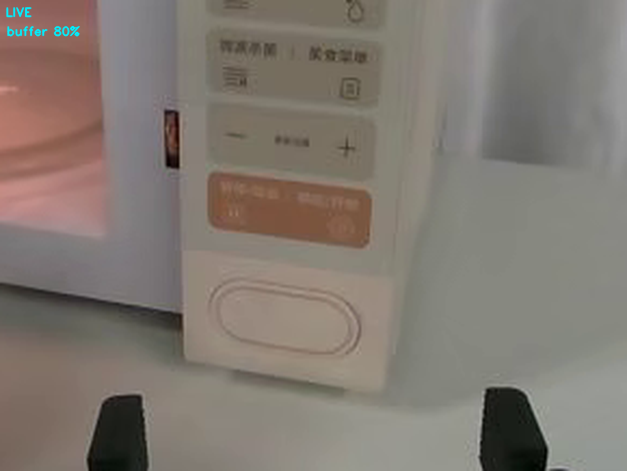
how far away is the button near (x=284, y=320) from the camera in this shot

32 centimetres.

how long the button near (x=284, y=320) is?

6 centimetres.

